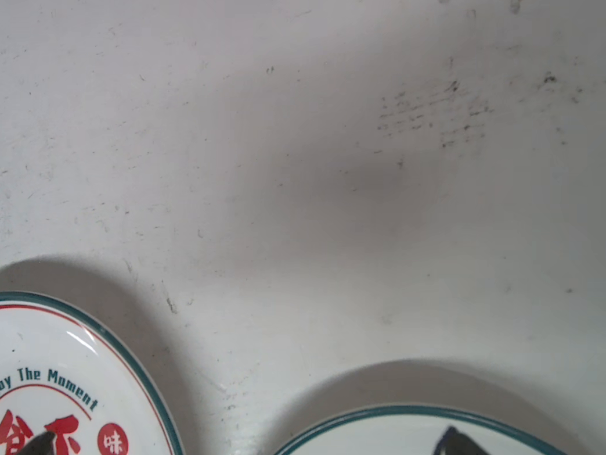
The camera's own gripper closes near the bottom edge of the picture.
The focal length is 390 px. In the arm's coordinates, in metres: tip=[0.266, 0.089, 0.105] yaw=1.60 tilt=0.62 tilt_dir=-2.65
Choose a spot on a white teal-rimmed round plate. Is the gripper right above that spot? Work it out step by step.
White teal-rimmed round plate: pixel (15, 368)
Where the gripper would land: (307, 361)
Error right in the image: about -0.161 m
Error up in the image: about -0.011 m
Image right, in the arm's axes = (cos(yaw), sin(yaw)) = (cos(1.60), sin(1.60)) = (-0.029, 1.000)
Image up, in the arm's axes = (-sin(yaw), cos(yaw)) = (-1.000, -0.029)
Move = error right * image right + error up * image up = -0.161 * (-0.029, 1.000) + (-0.011) * (-1.000, -0.029) = (0.016, -0.161) m
New position = tip + move = (0.266, 0.089) + (0.016, -0.161) = (0.282, -0.072) m
Distance to move = sqrt(0.016^2 + (-0.161)^2) = 0.162 m
Lined up (within 0.02 m)? 0.162 >= 0.02, so no
